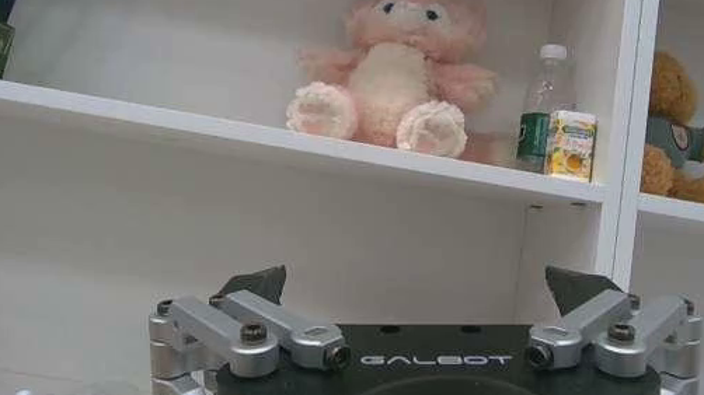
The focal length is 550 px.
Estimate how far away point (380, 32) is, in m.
0.683
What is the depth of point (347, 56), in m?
0.689
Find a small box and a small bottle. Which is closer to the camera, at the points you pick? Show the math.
Small box: at (572, 129), depth ≈ 58.5 cm
Small bottle: at (551, 91), depth ≈ 65.9 cm
Compare the depths: 58.5 < 65.9
Closer to the camera: small box
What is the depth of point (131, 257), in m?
0.724
